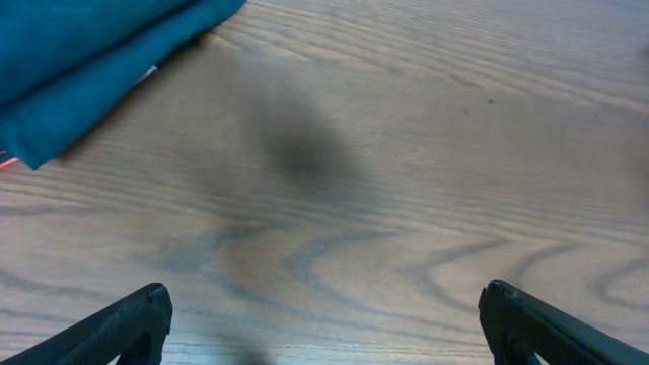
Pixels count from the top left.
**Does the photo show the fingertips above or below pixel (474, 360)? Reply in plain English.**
The fingertips appear above pixel (474, 360) in the photo.

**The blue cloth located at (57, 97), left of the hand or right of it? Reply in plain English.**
For the blue cloth located at (57, 97), it's left.

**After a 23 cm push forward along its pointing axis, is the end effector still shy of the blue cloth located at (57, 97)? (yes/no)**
no

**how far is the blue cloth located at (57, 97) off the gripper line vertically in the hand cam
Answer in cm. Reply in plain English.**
A correction of 2.6 cm up.

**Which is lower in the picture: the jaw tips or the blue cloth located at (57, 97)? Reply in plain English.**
In the picture, the jaw tips appear lower than the blue cloth located at (57, 97).

